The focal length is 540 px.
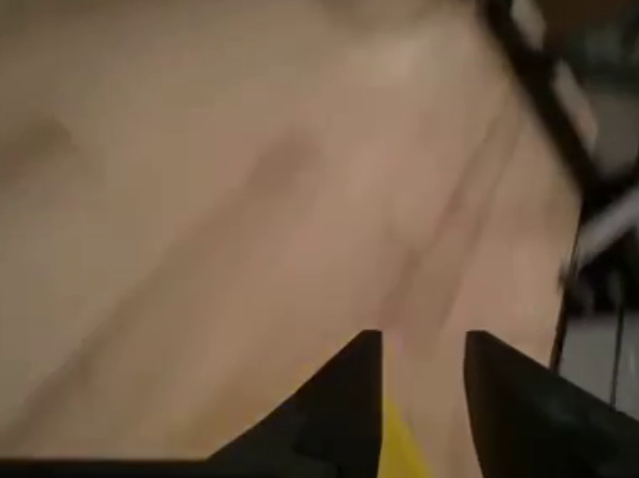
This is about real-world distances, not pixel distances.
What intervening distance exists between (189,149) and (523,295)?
383 mm

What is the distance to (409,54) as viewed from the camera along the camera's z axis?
519mm

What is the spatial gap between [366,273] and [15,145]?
22.5cm

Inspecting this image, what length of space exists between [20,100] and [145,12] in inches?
3.86

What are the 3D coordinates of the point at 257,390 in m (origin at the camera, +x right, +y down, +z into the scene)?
(-0.034, 0.085, 0.303)

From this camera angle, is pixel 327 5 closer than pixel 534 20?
Yes

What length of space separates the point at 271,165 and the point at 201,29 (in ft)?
0.305

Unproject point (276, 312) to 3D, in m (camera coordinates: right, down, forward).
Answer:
(-0.025, 0.044, 0.327)

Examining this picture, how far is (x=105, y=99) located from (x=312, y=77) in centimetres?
16.4

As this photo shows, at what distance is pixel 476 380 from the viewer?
9.1 cm

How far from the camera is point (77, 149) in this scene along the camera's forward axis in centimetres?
27.4

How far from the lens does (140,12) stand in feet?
1.057

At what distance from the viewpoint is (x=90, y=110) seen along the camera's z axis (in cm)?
28.5

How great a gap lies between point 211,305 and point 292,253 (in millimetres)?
70

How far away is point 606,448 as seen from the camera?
0.057m

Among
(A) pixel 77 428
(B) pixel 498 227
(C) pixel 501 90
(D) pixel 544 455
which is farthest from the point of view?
(C) pixel 501 90

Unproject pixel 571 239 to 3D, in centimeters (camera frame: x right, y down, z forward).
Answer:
(33.4, 0.0, 68.4)

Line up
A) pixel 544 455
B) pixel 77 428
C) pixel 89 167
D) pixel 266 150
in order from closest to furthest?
pixel 544 455, pixel 77 428, pixel 89 167, pixel 266 150

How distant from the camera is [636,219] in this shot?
27.82 inches

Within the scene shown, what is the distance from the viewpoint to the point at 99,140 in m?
0.283

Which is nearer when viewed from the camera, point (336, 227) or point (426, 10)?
point (336, 227)

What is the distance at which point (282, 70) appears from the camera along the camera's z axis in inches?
15.34

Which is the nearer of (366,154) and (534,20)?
(366,154)
